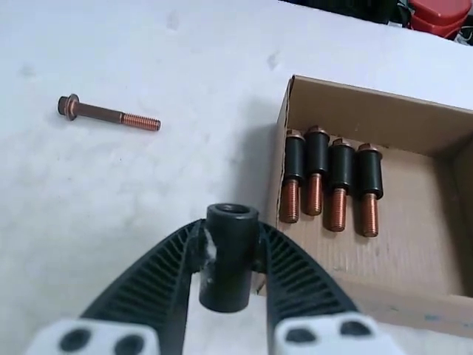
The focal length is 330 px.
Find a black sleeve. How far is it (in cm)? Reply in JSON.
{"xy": [229, 254], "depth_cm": 12.3}
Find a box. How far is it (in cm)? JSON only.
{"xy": [414, 126], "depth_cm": 25.9}
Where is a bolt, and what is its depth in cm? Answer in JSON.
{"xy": [109, 115], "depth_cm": 25.5}
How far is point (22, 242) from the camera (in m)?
0.199
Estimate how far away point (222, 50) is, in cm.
33.2
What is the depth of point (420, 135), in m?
0.266
